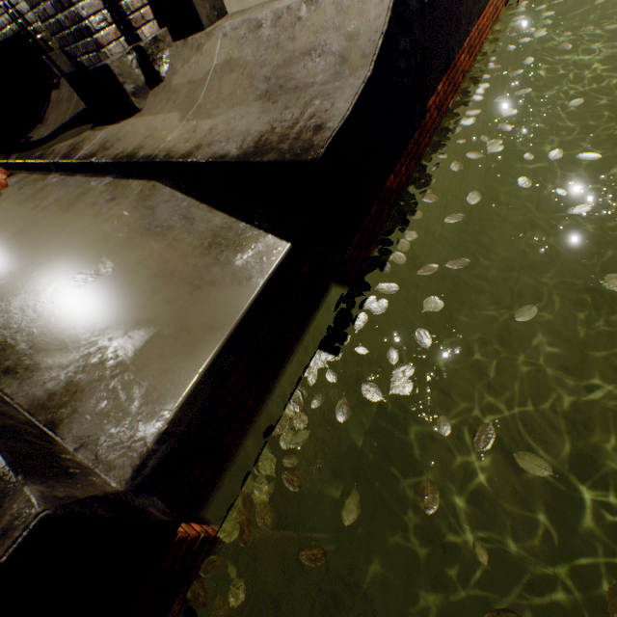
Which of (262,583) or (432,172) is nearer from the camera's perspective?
(262,583)

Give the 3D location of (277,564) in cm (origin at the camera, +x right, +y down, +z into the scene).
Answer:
(-26, 213, 256)

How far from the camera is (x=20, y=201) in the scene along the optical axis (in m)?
3.10

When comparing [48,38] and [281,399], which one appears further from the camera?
[48,38]

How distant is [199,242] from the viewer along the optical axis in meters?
1.96

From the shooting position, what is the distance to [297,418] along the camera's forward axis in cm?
197

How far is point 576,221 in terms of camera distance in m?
6.63

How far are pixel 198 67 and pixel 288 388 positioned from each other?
2.78 meters

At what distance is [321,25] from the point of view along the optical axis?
6.58 feet

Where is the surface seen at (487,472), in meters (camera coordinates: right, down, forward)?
(2.63, 2.42, 4.54)

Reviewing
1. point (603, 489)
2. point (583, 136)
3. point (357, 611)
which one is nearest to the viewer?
point (357, 611)

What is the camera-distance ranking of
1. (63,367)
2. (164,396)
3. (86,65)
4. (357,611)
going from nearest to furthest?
(164,396) < (63,367) < (86,65) < (357,611)

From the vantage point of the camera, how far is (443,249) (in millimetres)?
5355

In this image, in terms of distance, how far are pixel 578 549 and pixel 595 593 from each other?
0.43 meters

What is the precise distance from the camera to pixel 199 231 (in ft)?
6.60

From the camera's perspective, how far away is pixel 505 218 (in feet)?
22.3

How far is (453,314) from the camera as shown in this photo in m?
5.67

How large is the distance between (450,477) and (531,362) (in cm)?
246

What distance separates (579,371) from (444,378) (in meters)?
2.15

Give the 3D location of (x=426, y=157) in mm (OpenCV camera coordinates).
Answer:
(1200, -1533, 3135)

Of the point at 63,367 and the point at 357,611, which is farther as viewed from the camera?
the point at 357,611

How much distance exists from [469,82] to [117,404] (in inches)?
191

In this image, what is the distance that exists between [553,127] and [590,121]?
104 centimetres
